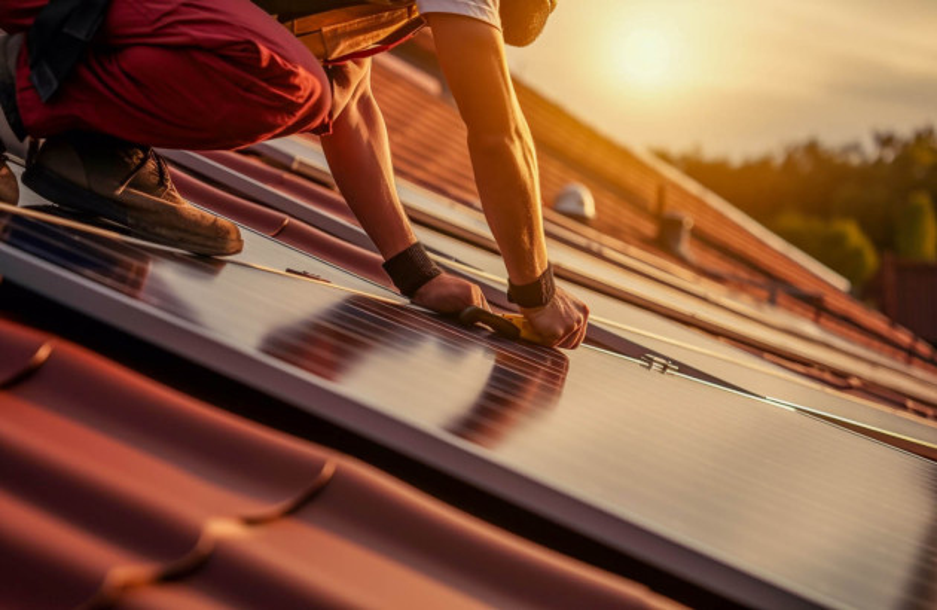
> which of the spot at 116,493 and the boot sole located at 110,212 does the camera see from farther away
the boot sole located at 110,212
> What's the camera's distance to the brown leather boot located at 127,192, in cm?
192.8 cm
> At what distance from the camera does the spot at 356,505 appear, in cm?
147.2 cm
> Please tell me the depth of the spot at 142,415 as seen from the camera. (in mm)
1525 mm
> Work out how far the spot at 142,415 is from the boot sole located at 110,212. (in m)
0.485 m
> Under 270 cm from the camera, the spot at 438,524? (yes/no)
yes
